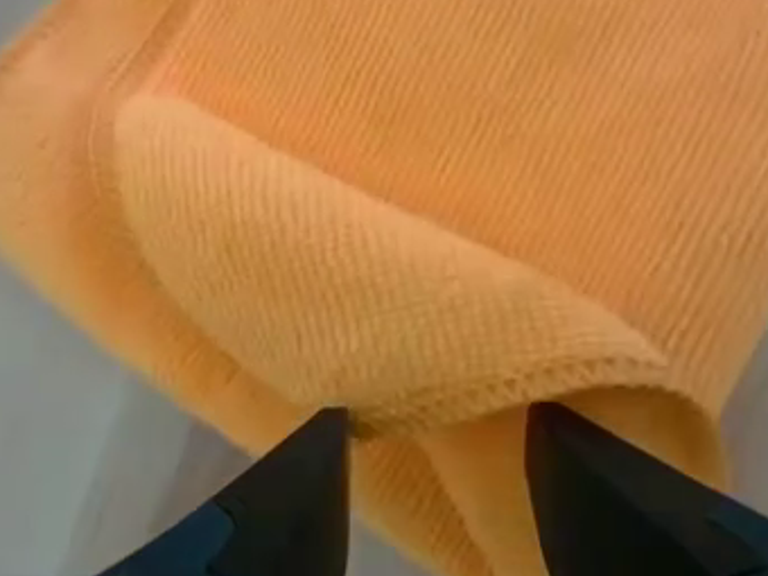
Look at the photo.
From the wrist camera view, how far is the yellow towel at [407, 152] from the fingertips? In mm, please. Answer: 61mm.
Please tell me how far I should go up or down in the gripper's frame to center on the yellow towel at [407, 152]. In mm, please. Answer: 35mm up.
